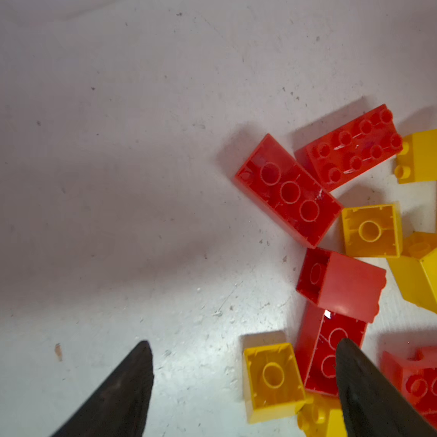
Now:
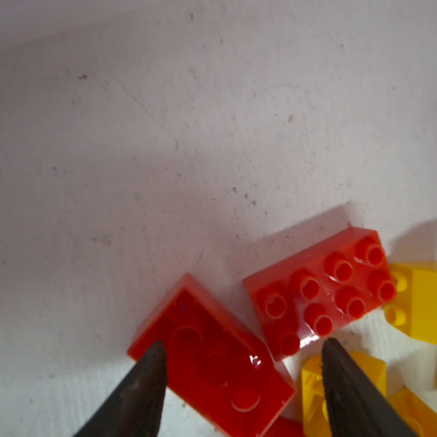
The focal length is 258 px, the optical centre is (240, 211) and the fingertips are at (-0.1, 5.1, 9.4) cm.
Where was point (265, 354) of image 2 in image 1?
[320, 187]
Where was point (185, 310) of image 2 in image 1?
[267, 150]
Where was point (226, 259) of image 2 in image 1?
[283, 137]
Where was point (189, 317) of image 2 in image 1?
[270, 156]
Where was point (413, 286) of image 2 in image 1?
[413, 146]
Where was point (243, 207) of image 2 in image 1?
[290, 101]
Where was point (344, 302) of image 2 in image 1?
[368, 149]
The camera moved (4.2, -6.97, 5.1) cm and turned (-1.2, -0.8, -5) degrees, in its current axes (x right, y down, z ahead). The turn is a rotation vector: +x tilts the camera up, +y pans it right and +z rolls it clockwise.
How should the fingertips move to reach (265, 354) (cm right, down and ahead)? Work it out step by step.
Match in image 1: (320, 187)
Lens distortion: small
Corrected for the turn = (320, 187) rotated by (1.2, 0.8, 5) degrees = (326, 189)
Parallax in y = 189 - 354 = -165 px
Pixels from centre = 189 - 211 = -22 px
Depth = (focal length × move down - pixels from centre × move ahead) / parallax = (258 × (-6.97) - (-22) × 5.1) / (-165) = (-1798.26 - (-112.2)) / (-165) = -1686.06 / (-165) = 10.2 cm
Right of the camera ≈ 1.0 cm
Down from the camera ≈ 5.3 cm
From the fingertips = (right, down, depth) - fingertips = (1.0, 5.3, 10.2) - (-0.1, 5.1, 9.4) = (1.1, 0.2, 0.8) cm
Is that point where the fingertips would close? maybe
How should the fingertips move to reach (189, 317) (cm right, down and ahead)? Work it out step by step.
Match in image 1: (270, 156)
Lens distortion: small
Corrected for the turn = (270, 156) rotated by (1.2, 0.8, 5) degrees = (279, 153)
Parallax in y = 153 - 317 = -164 px
Pixels from centre = 153 - 211 = -58 px
Depth = (focal length × move down - pixels from centre × move ahead) / parallax = (258 × (-6.97) - (-58) × 5.1) / (-164) = (-1798.26 - (-295.8)) / (-164) = -1502.46 / (-164) = 9.2 cm
Right of the camera ≈ -1.8 cm
Down from the camera ≈ 3.5 cm
From the fingertips = (right, down, depth) - fingertips = (-1.8, 3.5, 9.2) - (-0.1, 5.1, 9.4) = (-1.7, -1.6, -0.2) cm
Is that point where the fingertips would close? maybe
